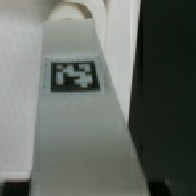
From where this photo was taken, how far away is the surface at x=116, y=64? Approximately 17.7 cm.
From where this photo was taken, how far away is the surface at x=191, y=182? Approximately 23.7 cm.
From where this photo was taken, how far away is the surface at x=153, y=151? Approximately 22.7 cm.
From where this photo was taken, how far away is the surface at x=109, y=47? Approximately 17.5 cm.
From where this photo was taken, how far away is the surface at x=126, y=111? Approximately 18.5 cm.
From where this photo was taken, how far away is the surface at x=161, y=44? Approximately 20.9 cm.
